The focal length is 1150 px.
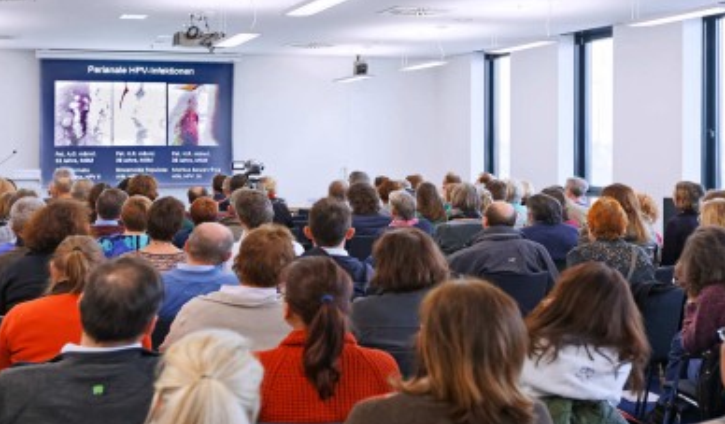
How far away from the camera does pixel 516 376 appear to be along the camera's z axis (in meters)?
2.43

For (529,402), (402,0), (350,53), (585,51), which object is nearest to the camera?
(529,402)

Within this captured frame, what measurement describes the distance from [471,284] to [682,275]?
8.22 ft

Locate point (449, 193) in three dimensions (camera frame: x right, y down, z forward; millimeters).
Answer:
(656, -141, 8637)

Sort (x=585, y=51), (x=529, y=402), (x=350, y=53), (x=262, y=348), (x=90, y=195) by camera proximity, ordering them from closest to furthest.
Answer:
(x=529, y=402), (x=262, y=348), (x=90, y=195), (x=585, y=51), (x=350, y=53)

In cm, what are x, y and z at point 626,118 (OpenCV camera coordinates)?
(330, -117, 1430)

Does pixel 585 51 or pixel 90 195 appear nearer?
pixel 90 195

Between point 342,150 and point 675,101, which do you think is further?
point 342,150

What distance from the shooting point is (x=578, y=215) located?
9.35 metres

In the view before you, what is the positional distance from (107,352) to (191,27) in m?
10.9

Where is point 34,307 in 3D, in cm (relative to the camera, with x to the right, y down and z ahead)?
(-111, 32, 387)

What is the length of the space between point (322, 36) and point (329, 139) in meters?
3.95

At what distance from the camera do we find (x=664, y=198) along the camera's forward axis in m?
12.7

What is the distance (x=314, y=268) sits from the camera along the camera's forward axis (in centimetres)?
326

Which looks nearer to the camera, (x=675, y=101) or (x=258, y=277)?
(x=258, y=277)

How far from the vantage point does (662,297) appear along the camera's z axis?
5259mm

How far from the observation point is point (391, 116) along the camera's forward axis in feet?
65.4

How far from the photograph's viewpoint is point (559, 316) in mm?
3275

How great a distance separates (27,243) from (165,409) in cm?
337

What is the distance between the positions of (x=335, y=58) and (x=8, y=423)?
55.5ft

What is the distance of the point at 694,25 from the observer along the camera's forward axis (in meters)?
13.3

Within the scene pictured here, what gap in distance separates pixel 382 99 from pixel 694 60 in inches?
291

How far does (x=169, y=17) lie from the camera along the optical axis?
537 inches
